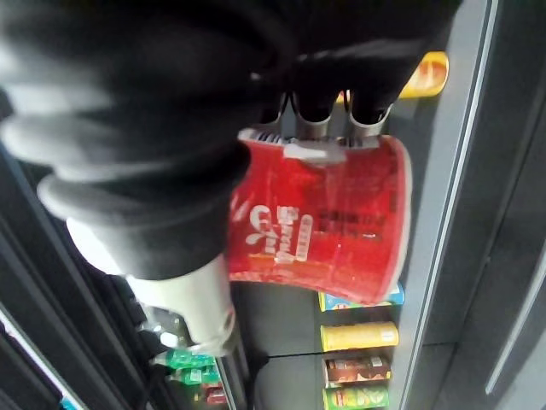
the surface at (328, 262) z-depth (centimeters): 9.3
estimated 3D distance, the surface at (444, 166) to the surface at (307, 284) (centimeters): 47.3
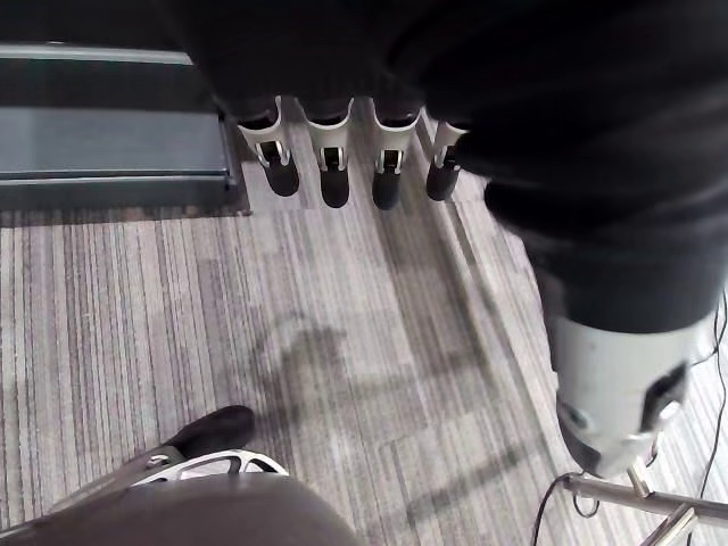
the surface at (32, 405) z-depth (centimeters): 47.4
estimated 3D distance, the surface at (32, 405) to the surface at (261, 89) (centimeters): 63.4
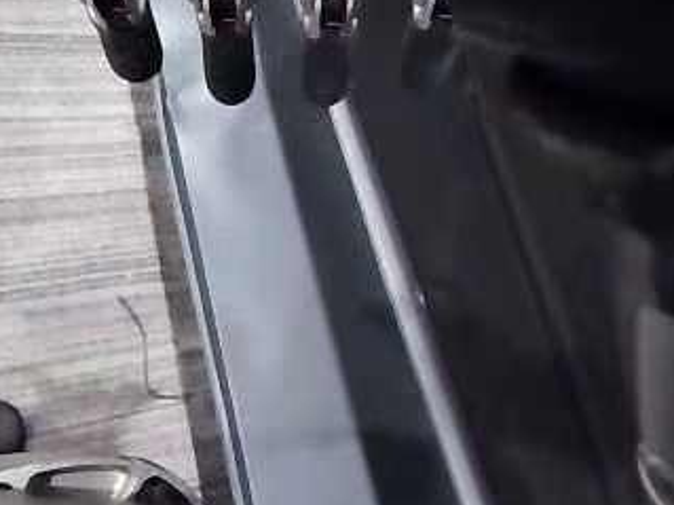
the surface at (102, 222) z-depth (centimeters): 62.9
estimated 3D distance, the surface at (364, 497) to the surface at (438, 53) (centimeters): 41.5
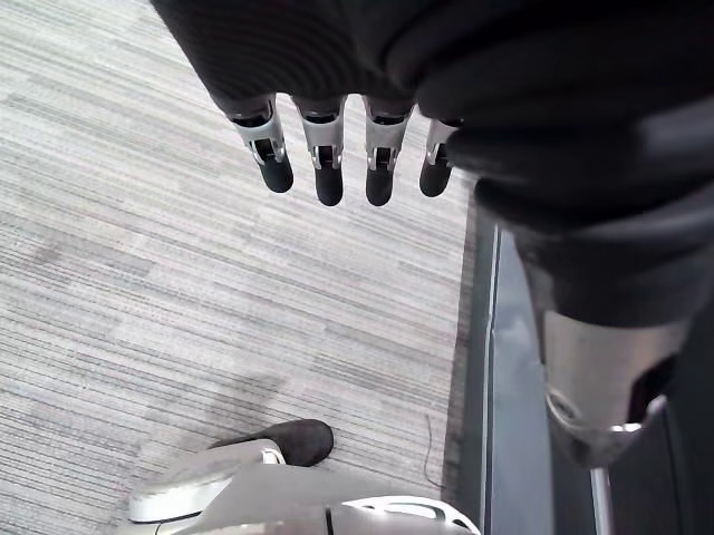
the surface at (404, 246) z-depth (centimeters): 77.7
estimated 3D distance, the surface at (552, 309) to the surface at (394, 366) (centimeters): 59.0
